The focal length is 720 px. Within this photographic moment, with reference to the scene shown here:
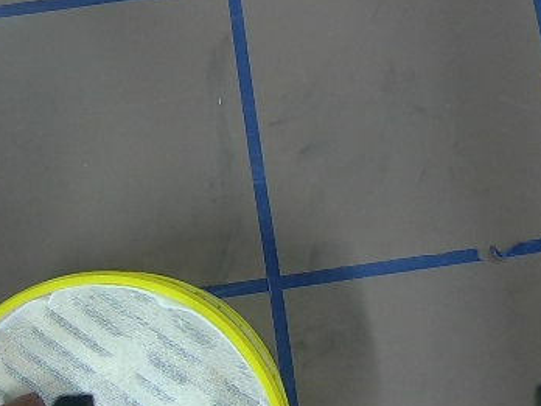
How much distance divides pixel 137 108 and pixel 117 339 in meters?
0.182

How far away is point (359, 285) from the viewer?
0.544m

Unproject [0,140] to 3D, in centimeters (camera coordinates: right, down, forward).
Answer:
(-20.7, -4.8, 54.7)

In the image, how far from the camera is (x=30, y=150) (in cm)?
54.6

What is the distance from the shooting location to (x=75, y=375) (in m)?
0.456

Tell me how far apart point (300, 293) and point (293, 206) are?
0.065 meters

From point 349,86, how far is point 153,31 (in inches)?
6.23

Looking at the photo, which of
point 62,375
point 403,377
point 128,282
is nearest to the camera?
point 128,282

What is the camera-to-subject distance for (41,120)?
0.547m

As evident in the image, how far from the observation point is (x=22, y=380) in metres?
0.456

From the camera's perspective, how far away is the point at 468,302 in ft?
1.784

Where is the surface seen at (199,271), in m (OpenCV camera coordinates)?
(-0.053, 0.051, 0.544)

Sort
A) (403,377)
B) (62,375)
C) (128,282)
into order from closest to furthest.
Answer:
1. (128,282)
2. (62,375)
3. (403,377)

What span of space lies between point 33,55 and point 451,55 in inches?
12.80

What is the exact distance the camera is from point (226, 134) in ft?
1.797

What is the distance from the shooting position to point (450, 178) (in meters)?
0.547

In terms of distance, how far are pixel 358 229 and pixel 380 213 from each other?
0.020m

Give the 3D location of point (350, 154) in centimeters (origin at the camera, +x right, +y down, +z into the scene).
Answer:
(6.1, -3.7, 54.8)

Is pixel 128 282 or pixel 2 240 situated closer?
pixel 128 282

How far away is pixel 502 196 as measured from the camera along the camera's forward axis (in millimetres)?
547

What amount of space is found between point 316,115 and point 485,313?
0.193 metres

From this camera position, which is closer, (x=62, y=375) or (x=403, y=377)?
(x=62, y=375)

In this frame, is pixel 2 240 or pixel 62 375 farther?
pixel 2 240
